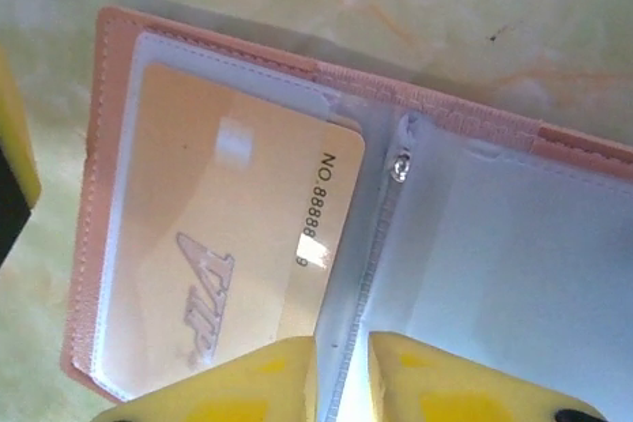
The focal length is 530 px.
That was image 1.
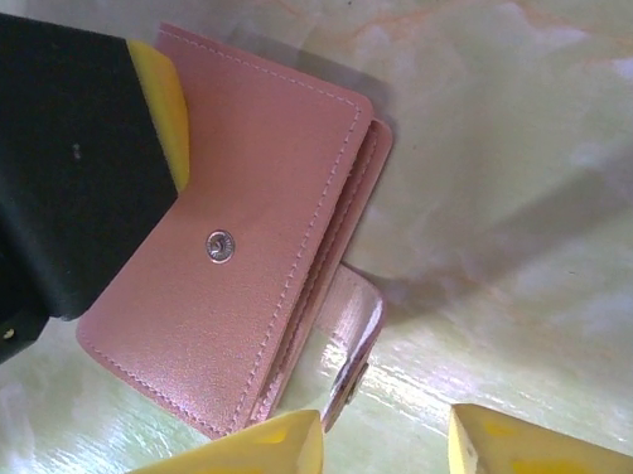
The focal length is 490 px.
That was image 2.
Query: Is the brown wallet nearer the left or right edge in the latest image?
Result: Left.
